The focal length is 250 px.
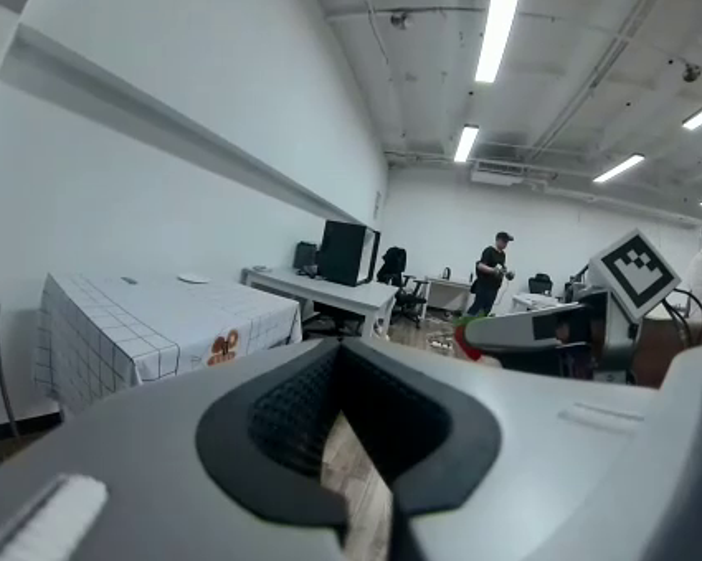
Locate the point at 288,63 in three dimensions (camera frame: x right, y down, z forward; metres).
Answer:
(-0.402, -1.346, 1.161)

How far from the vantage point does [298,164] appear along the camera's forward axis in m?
1.630

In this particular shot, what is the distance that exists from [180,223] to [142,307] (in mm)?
621

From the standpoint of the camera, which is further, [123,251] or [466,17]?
[466,17]

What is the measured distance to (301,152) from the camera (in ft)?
5.335

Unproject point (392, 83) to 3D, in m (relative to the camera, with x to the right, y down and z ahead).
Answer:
(0.474, -2.109, 2.141)

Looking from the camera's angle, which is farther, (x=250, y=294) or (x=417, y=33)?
(x=417, y=33)

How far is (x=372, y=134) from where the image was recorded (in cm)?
322.6

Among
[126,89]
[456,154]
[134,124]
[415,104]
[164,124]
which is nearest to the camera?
[126,89]

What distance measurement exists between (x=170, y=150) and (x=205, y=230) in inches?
18.15

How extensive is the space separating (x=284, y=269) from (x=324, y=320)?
3.863 feet

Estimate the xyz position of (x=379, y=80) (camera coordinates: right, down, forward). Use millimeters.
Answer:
(344, -2262, 2246)

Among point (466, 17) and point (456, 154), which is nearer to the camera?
point (466, 17)

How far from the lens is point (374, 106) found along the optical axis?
279.0 cm

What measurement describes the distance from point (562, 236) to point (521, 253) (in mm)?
1040

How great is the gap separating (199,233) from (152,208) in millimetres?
308

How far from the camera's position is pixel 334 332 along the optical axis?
2.641m

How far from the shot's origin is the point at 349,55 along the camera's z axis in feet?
6.172

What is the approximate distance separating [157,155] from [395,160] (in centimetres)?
455.9

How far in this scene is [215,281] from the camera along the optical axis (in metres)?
1.138

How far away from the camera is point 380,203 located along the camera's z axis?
180.95 inches

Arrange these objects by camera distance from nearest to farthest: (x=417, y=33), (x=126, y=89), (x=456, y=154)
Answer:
(x=126, y=89)
(x=417, y=33)
(x=456, y=154)

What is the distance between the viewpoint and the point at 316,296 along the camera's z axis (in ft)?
5.093
